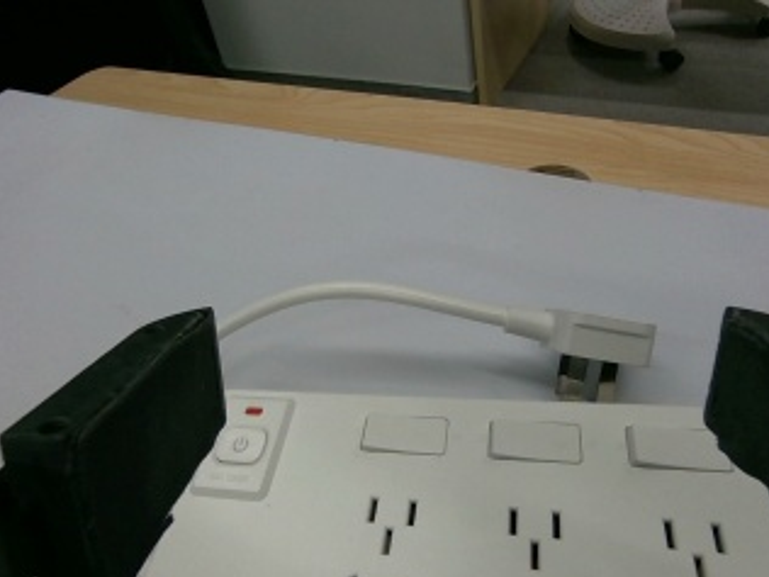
Seen from the camera, the power strip at x=356, y=490 lies at a depth of 17 cm.
The object referred to as the switch at x=524, y=441 is roughly 3 cm long.
From the switch at x=524, y=441 to the power strip at x=356, y=490 it is 6 cm.
Along the camera's viewing axis, the switch at x=524, y=441 is 17 cm out.
